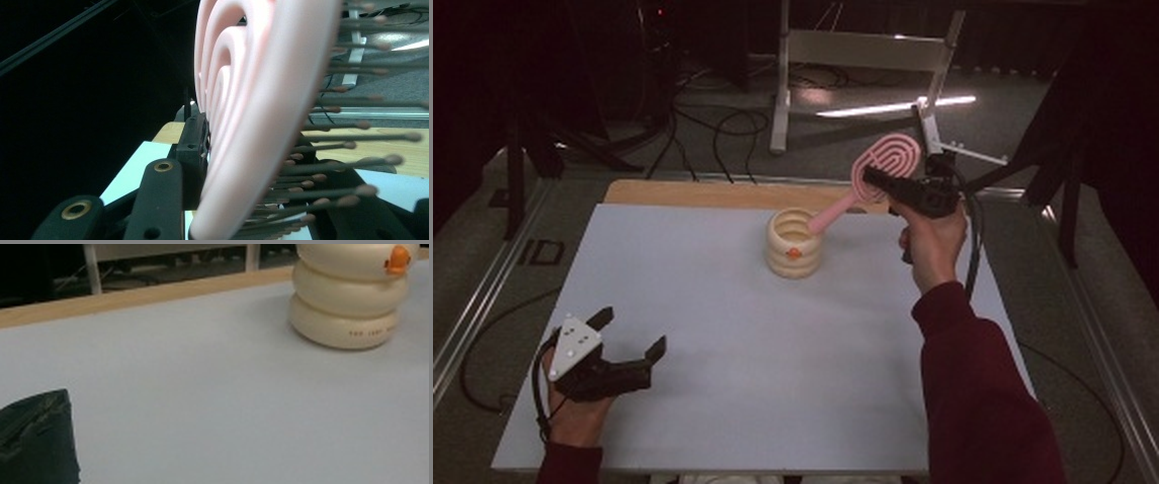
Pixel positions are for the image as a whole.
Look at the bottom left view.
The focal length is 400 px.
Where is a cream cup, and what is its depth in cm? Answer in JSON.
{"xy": [352, 285], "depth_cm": 32.2}
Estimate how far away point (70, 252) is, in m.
1.773
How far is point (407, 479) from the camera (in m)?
0.238
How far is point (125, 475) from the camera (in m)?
0.235
